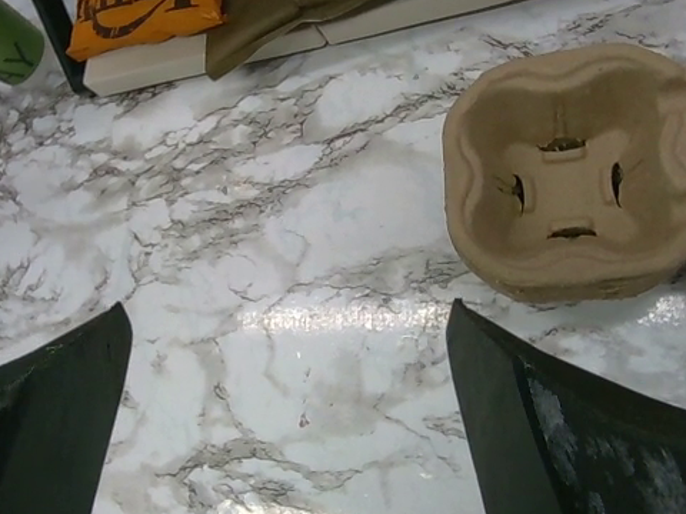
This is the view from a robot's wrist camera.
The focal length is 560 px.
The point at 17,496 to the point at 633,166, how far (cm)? 26.5 cm or so.
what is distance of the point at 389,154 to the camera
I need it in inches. It's roughly 15.1 in from the lens.
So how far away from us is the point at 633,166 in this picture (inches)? Approximately 10.3 in.
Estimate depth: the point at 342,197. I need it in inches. It's roughly 15.4 in from the lens.
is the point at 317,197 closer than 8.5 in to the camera no
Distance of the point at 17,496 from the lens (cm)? Roughly 8.9 cm.
